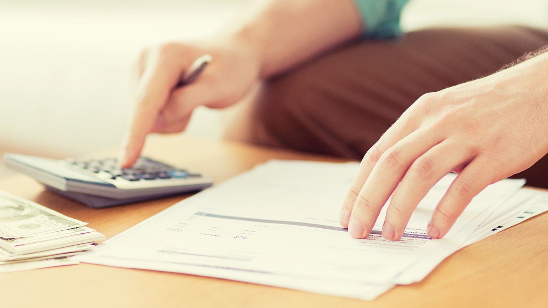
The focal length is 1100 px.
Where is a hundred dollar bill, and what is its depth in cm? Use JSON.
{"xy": [26, 240], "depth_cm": 74.9}
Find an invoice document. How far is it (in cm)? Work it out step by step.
Position in the image: (301, 232)
Edges: (83, 257), (528, 204)
Size in the image = sqrt((528 - 83)^2 + (257 - 204)^2) = 448 px
Real size: about 31.4 cm
Depth = focal length * real size / size in the image = 1100 * 31.4 / 448 = 77.1 cm
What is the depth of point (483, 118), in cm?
76.8
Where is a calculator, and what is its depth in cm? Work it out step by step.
Position in the image: (108, 178)
Edges: (6, 166), (210, 184)
Size in the image = sqrt((210 - 6)^2 + (184 - 166)^2) = 205 px
Real size: about 16.4 cm
Depth = focal length * real size / size in the image = 1100 * 16.4 / 205 = 88.0 cm
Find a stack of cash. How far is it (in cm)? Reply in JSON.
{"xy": [8, 229], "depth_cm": 77.0}
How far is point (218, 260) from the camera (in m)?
0.730
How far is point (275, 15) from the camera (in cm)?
113.6
